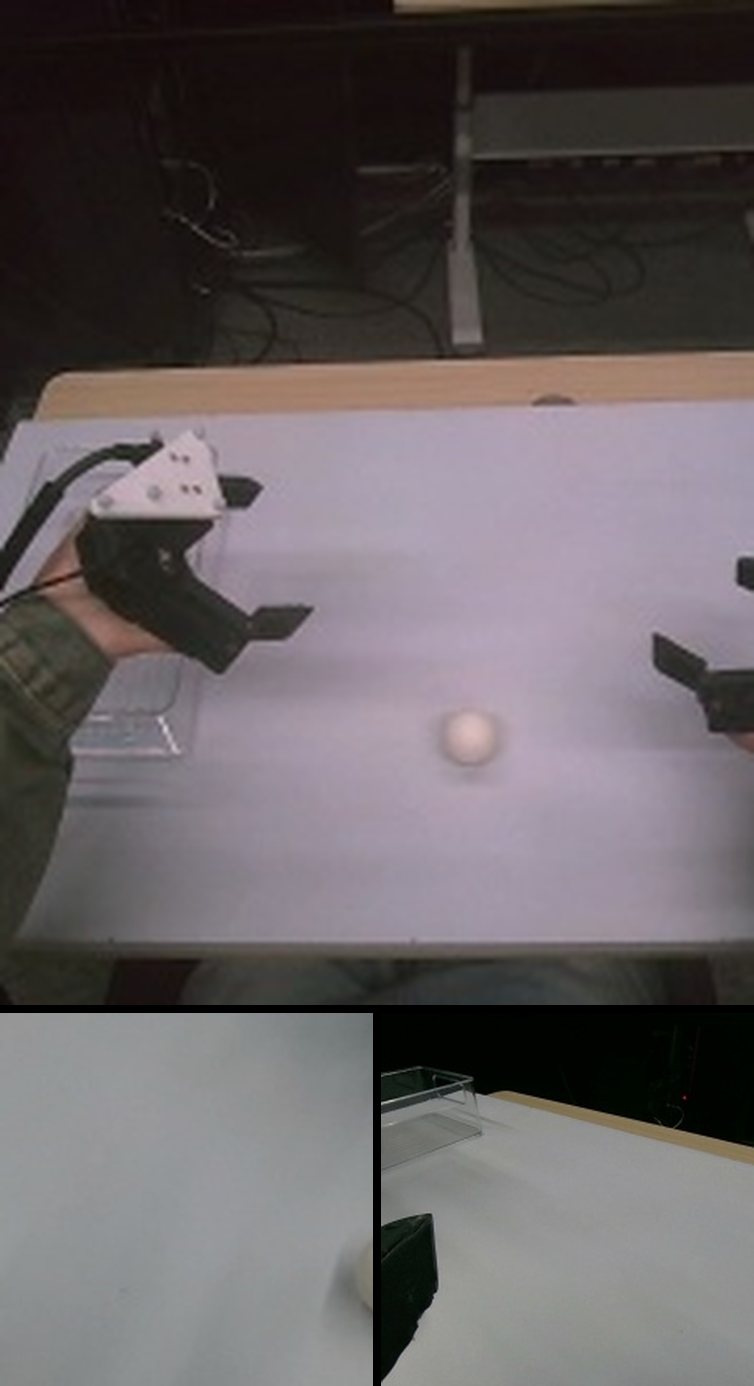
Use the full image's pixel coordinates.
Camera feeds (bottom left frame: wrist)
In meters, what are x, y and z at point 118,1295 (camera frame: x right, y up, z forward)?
(-0.034, -0.048, 0.308)

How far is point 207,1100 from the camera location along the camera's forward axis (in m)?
0.39

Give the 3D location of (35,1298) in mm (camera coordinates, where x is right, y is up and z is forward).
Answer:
(-77, -51, 311)

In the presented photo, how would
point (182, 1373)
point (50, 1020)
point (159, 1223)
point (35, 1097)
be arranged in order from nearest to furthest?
point (182, 1373) → point (159, 1223) → point (35, 1097) → point (50, 1020)

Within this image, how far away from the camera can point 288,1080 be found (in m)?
0.39

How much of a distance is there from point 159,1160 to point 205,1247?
6.6 centimetres

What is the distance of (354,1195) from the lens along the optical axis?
0.33 metres

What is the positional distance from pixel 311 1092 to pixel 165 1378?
7.79 inches

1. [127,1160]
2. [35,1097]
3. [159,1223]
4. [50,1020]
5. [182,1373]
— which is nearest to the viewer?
[182,1373]

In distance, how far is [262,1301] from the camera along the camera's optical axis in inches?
11.83

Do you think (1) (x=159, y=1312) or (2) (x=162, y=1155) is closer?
(1) (x=159, y=1312)

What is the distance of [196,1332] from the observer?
0.29m

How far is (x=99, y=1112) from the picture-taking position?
39.1cm

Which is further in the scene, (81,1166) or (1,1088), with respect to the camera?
(1,1088)

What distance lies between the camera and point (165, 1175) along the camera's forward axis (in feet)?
1.16

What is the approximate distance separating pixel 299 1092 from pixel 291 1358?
0.566 ft

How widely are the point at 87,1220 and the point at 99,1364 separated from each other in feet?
0.28

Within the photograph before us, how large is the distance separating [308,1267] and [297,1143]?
82 millimetres

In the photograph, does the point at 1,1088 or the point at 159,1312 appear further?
the point at 1,1088

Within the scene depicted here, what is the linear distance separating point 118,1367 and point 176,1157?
12.9cm

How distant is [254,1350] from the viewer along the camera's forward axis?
0.936 ft

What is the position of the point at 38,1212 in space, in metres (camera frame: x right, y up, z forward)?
(-0.084, -0.007, 0.346)

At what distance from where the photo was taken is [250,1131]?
1.210ft
